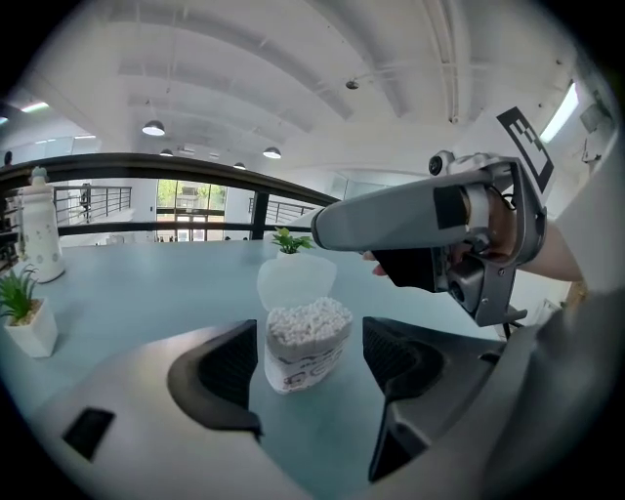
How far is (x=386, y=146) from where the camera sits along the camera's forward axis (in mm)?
2725

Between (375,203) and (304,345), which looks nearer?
(375,203)

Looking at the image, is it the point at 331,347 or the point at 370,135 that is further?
the point at 370,135

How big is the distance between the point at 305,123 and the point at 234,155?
3.143 m

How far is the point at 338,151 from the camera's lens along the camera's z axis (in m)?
3.515

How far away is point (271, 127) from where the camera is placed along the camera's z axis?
380.8cm

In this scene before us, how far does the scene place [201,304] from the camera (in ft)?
0.574

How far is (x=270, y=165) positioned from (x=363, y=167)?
3.969 m

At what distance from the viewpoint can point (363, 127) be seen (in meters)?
3.008

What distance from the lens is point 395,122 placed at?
98.64 inches

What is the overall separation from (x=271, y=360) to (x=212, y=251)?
0.370m

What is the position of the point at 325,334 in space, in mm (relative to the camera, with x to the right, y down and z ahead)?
(9, 61, 94)

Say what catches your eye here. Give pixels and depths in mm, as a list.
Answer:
- container (306, 343): 86 mm

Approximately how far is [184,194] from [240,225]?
20.810 ft

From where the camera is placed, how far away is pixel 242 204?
565.0 cm

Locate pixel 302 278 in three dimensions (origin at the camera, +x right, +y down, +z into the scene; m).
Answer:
(-0.009, 0.027, 0.126)

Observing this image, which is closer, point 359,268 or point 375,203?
point 375,203

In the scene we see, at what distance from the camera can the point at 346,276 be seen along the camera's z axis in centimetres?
38.8
